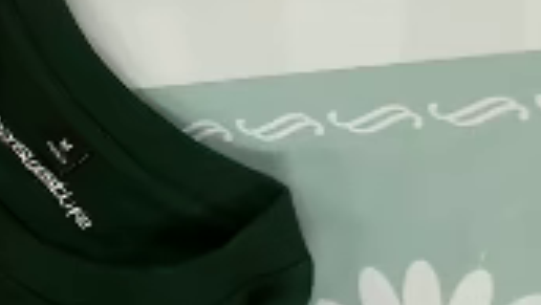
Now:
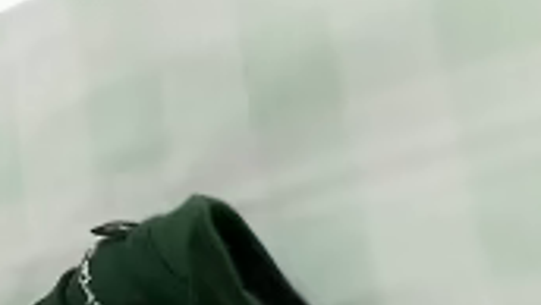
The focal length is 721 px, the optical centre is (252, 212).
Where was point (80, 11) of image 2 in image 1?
out of view
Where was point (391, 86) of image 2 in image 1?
out of view
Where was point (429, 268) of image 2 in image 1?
out of view
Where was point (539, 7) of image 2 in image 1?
out of view
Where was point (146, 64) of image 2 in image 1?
out of view
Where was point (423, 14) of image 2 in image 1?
out of view
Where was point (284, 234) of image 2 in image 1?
out of view
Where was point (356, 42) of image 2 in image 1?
out of view
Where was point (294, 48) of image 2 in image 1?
out of view
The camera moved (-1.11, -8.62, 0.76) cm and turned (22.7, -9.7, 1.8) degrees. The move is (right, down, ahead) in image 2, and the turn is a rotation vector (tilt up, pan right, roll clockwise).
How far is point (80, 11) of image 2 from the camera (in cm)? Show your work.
Match in image 1: out of view, so can't triangulate
Depth by eye ≈ 34.8 cm
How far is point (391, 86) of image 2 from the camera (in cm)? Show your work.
Match in image 1: out of view, so can't triangulate
Depth by eye ≈ 28.9 cm
